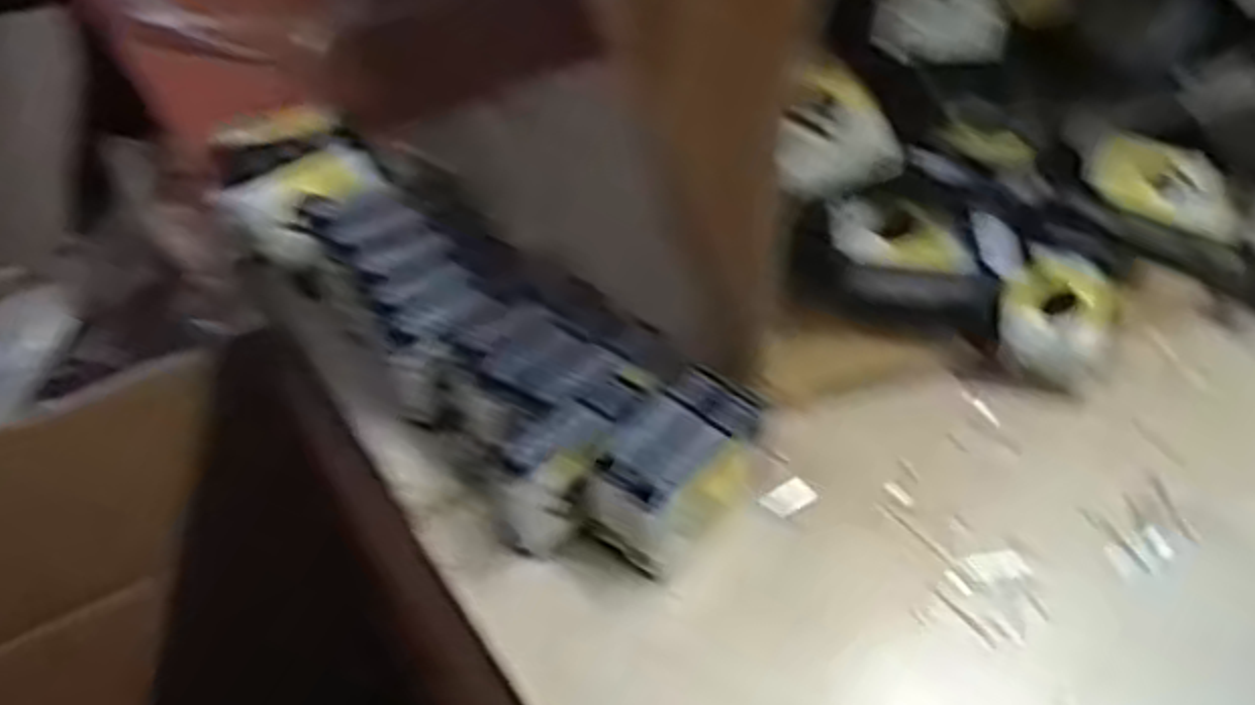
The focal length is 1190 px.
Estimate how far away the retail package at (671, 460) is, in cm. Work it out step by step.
Endpoints: (748, 389), (605, 546)
Actual size: about 9.3 cm
Apparent size = sqrt((748 - 605)^2 + (546 - 389)^2) = 212 px
Distance from the camera = focal length * actual size / apparent size = 1190 * 9.3 / 212 = 52.2 cm
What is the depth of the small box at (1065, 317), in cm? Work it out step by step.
Endpoints: (1057, 248), (1057, 389)
Actual size: about 7.0 cm
Apparent size = 389 - 248 = 141 px
Distance from the camera = focal length * actual size / apparent size = 1190 * 7.0 / 141 = 59.1 cm
